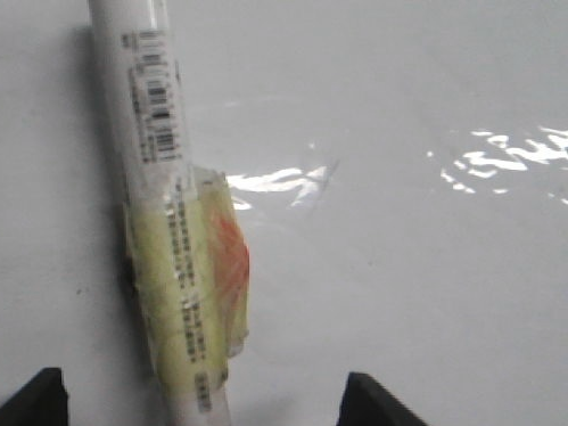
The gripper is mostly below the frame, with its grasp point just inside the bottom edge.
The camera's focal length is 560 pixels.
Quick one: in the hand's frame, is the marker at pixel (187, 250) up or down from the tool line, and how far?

Up: 0.030 metres.

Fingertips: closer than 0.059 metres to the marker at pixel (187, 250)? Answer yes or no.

Yes.

